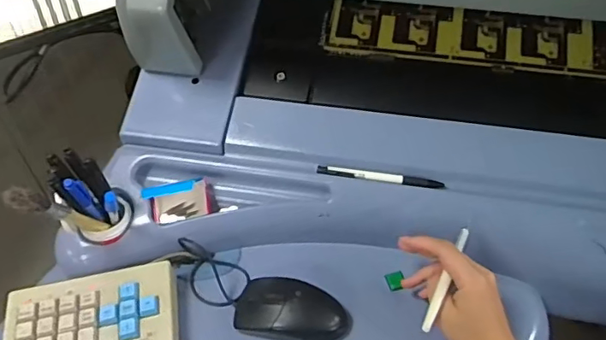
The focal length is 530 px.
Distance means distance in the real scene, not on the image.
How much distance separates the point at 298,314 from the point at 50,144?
88.2 centimetres

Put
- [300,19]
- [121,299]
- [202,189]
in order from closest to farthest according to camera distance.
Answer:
1. [121,299]
2. [202,189]
3. [300,19]

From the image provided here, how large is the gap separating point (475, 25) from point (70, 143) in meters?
0.95

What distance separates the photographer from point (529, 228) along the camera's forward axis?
54.5 centimetres

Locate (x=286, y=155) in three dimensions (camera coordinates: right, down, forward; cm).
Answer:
(-1.8, -1.6, 60.5)

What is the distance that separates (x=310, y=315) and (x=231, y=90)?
10.82 inches

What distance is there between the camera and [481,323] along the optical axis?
47.1 centimetres

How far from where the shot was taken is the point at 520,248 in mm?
555

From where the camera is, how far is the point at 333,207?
58.2cm

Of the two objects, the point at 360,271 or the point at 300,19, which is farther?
the point at 300,19

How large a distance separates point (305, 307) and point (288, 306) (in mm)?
16

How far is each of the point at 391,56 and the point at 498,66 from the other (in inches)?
4.85

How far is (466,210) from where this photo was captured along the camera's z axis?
554 millimetres

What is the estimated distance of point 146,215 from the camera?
0.59 m

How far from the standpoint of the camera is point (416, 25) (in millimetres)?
631

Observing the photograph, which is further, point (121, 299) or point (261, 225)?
point (261, 225)

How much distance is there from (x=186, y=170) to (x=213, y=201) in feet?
0.16

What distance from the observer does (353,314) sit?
22.61 inches

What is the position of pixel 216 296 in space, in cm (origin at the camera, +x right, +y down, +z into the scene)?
(-8.9, 13.3, 56.9)

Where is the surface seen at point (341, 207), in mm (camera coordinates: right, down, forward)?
(42, 40, 580)

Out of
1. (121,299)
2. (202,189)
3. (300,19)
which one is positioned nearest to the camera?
(121,299)

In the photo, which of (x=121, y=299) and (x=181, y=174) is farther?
(x=181, y=174)

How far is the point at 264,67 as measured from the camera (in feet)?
2.11
